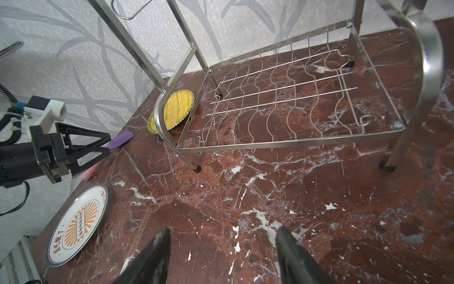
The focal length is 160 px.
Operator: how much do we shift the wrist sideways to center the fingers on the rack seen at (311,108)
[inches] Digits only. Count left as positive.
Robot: -7.3
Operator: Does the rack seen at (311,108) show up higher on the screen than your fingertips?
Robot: yes
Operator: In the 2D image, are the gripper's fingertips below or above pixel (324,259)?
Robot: above
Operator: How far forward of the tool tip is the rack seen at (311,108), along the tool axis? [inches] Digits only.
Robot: 10.0
